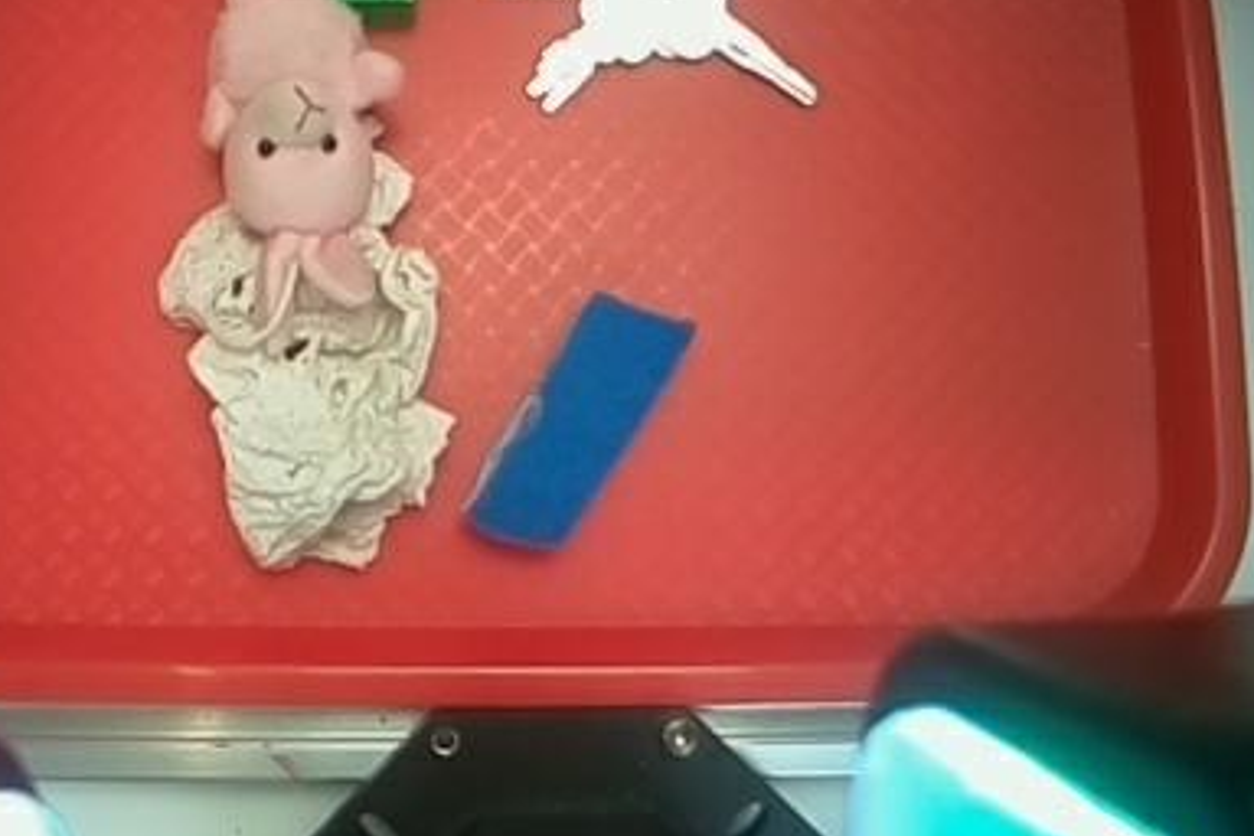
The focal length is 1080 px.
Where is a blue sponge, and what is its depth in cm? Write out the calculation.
Pixel: (579, 419)
Opposite edges: (506, 542), (648, 311)
Apparent size = sqrt((648 - 506)^2 + (542 - 311)^2) = 271 px
Real size: about 7.4 cm
Depth = focal length * real size / apparent size = 1080 * 7.4 / 271 = 29.5 cm
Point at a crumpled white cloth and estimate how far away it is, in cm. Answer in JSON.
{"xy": [308, 393], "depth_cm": 28.8}
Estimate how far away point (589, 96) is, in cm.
31.1
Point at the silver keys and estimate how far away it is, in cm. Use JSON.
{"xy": [658, 4], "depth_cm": 31.2}
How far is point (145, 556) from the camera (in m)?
0.299
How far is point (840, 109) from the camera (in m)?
0.312
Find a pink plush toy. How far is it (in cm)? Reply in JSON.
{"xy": [292, 102], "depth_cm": 28.0}
